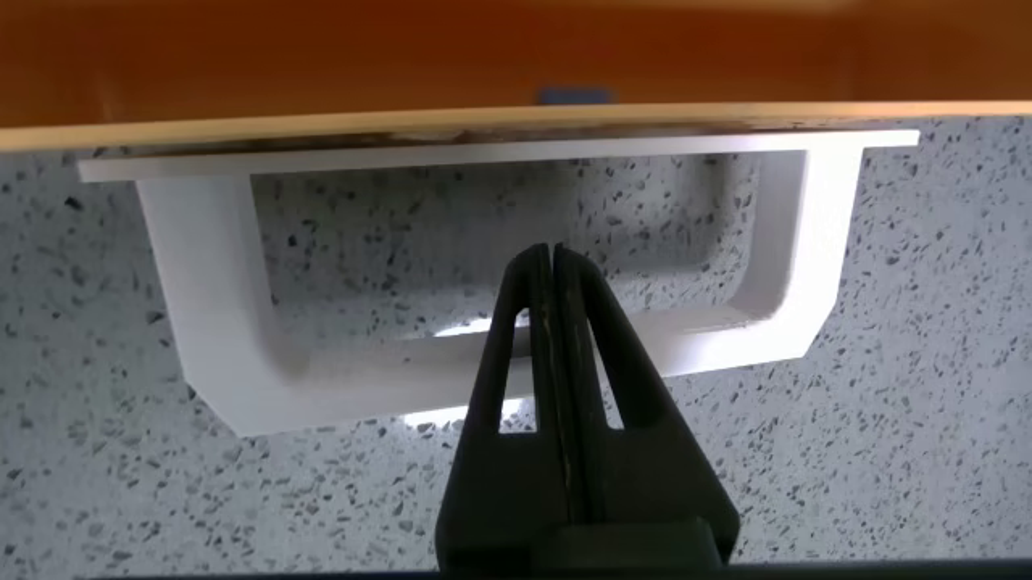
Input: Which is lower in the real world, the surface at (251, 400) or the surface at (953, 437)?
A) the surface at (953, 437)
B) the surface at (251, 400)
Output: A) the surface at (953, 437)
